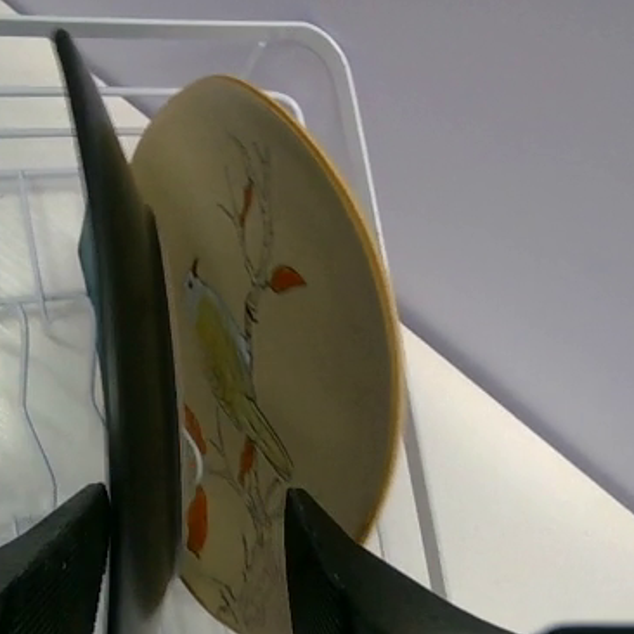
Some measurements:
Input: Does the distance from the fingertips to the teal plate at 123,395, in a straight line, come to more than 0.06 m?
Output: No.
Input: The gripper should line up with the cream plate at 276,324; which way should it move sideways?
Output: Right.
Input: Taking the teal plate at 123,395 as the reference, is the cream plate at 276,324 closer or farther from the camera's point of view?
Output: Farther.
